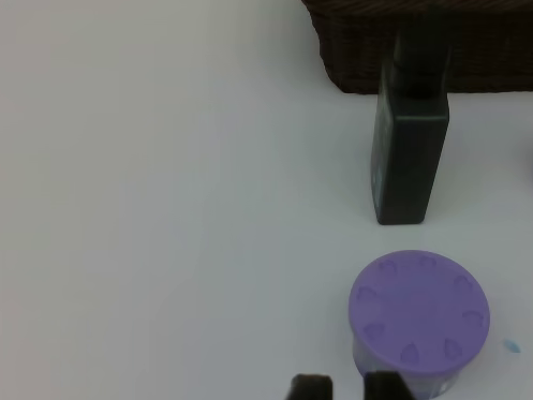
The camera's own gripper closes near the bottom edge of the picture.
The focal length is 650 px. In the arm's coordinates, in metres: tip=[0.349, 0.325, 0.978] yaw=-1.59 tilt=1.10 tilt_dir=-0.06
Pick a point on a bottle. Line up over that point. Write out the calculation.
Bottle: pixel (412, 120)
Going straight down, the gripper lands: below the image
Offset right in the image ≈ 0.054 m
Offset up in the image ≈ 0.230 m
Image right, in the arm's axes = (cos(yaw), sin(yaw)) = (cos(-1.59), sin(-1.59)) = (-0.019, -1.000)
Image up, in the arm's axes = (-sin(yaw), cos(yaw)) = (1.000, -0.019)
Move = offset right × image right + offset up × image up = 0.054 × (-0.019, -1.000) + 0.230 × (1.000, -0.019) = (0.229, -0.058) m
New position = tip + move = (0.349, 0.325) + (0.229, -0.058) = (0.578, 0.267) m
Length of the move = √(0.229² + (-0.058)²) = 0.236 m
Lined up before moving (within 0.02 m)? 0.236 ≥ 0.02, so no
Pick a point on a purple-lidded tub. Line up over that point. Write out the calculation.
Purple-lidded tub: pixel (418, 310)
Going straight down, the gripper lands: below the image
Offset right in the image ≈ 0.058 m
Offset up in the image ≈ 0.138 m
Image right, in the arm's axes = (cos(yaw), sin(yaw)) = (cos(-1.59), sin(-1.59)) = (-0.019, -1.000)
Image up, in the arm's axes = (-sin(yaw), cos(yaw)) = (1.000, -0.019)
Move = offset right × image right + offset up × image up = 0.058 × (-0.019, -1.000) + 0.138 × (1.000, -0.019) = (0.137, -0.061) m
New position = tip + move = (0.349, 0.325) + (0.137, -0.061) = (0.486, 0.264) m
Length of the move = √(0.137² + (-0.061)²) = 0.150 m
Lined up before moving (within 0.02 m)? 0.150 ≥ 0.02, so no
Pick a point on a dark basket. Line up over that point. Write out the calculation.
Dark basket: pixel (526, 31)
Going straight down, the gripper lands: below the image
Offset right in the image ≈ 0.147 m
Offset up in the image ≈ 0.351 m
Image right, in the arm's axes = (cos(yaw), sin(yaw)) = (cos(-1.59), sin(-1.59)) = (-0.019, -1.000)
Image up, in the arm's axes = (-sin(yaw), cos(yaw)) = (1.000, -0.019)
Move = offset right × image right + offset up × image up = 0.147 × (-0.019, -1.000) + 0.351 × (1.000, -0.019) = (0.348, -0.154) m
New position = tip + move = (0.349, 0.325) + (0.348, -0.154) = (0.697, 0.171) m
Length of the move = √(0.348² + (-0.154)²) = 0.381 m
Lined up before moving (within 0.02 m)? 0.381 ≥ 0.02, so no
